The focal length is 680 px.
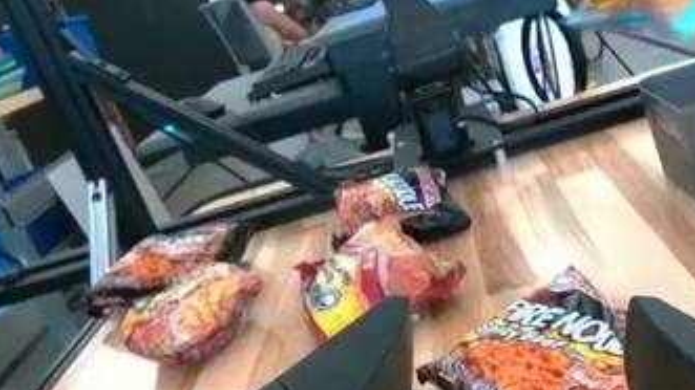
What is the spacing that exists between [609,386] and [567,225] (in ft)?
0.85

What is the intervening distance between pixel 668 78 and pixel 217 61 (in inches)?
157.04

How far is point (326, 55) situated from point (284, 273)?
684 millimetres

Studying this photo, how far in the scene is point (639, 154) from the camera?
0.62m

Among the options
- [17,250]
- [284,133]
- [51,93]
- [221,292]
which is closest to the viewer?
[221,292]

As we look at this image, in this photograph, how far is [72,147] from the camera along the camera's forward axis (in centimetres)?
80.1

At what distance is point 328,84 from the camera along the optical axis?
4.269 ft

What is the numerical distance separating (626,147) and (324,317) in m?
0.36

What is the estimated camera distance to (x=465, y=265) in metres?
0.53

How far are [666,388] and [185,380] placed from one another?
0.50 metres

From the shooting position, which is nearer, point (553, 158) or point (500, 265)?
point (500, 265)

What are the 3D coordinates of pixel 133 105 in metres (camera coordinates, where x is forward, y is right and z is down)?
(0.807, -0.235, -0.100)

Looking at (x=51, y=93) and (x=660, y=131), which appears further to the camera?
(x=51, y=93)

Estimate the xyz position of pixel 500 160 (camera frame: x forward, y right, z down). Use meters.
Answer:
(0.736, 0.173, -0.039)

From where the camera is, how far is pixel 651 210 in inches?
19.51

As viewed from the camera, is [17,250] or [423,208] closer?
[423,208]

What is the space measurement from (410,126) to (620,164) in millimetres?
273

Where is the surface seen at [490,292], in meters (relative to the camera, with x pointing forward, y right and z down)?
(0.473, 0.104, 0.070)

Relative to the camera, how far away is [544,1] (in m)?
1.31

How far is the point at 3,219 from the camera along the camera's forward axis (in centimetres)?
291.6

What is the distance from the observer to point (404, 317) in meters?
0.10

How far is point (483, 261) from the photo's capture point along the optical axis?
0.52 metres

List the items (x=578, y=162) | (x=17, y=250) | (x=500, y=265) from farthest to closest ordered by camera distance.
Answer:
(x=17, y=250)
(x=578, y=162)
(x=500, y=265)
